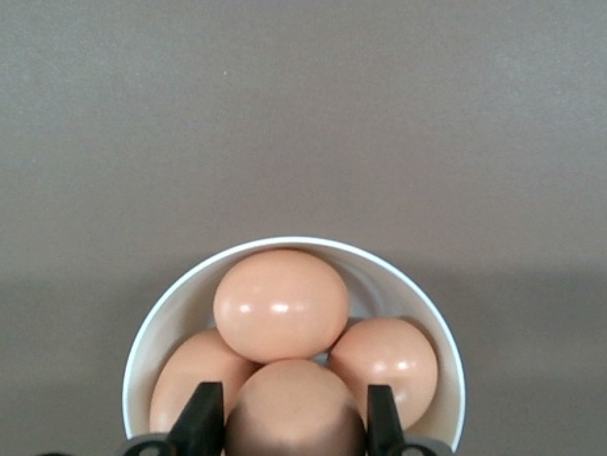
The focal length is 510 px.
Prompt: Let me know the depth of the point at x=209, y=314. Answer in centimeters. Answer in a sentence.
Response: The distance from the camera to the point at x=209, y=314 is 20.2 cm.

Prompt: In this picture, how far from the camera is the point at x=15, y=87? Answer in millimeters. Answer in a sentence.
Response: The z-distance from the camera to the point at x=15, y=87 is 212 mm.

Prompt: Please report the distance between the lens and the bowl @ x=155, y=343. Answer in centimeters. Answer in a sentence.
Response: Looking through the camera, the bowl @ x=155, y=343 is about 18.6 cm away.

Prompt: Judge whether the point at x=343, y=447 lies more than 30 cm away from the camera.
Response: Nope.

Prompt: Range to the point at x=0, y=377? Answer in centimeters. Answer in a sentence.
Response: The distance from the camera to the point at x=0, y=377 is 22.4 cm.

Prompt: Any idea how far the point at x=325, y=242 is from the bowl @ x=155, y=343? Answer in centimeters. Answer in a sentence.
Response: The estimated distance from the bowl @ x=155, y=343 to the point at x=325, y=242 is 7.3 cm.

